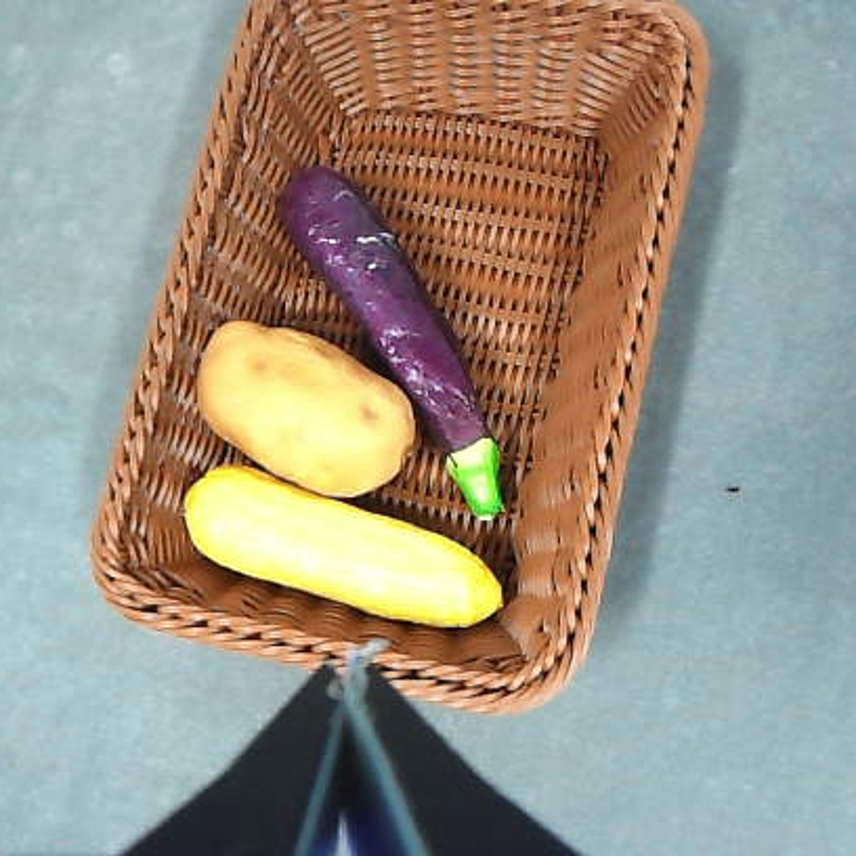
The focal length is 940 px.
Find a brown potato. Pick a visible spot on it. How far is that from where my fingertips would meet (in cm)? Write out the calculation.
Where the fingertips would meet: pixel (357, 682), depth ~ 13.4 cm
Brown potato: pixel (305, 410), depth ~ 35.8 cm
Forward = object depth - fingertip depth = 35.8 - 13.4 = 22.4 cm
Right of the fingertips ~ -2.0 cm
Down from the fingertips ~ -6.0 cm
Total distance = sqrt(forward**2 + right**2 + down**2) = sqrt(22.4**2 + (-2.0)**2 + (-6.0)**2) = 23.3 cm
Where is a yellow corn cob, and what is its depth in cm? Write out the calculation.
Position in the image: (343, 546)
Edge pixels: (184, 498), (498, 610)
Apparent size = sqrt((498 - 184)**2 + (610 - 498)**2) = 333 px
Actual size ~ 13.2 cm
Depth = focal length * actual size / apparent size = 940 * 13.2 / 333 = 37.3 cm
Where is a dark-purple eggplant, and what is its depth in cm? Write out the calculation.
Position in the image: (382, 294)
Edge pixels: (302, 174), (498, 474)
Apparent size = sqrt((498 - 302)**2 + (474 - 174)**2) = 358 px
Actual size ~ 15.1 cm
Depth = focal length * actual size / apparent size = 940 * 15.1 / 358 = 39.6 cm
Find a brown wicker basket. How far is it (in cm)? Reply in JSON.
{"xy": [605, 401], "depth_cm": 35.3}
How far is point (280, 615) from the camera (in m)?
0.362
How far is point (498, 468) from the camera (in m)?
0.403
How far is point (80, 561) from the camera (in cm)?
43.3
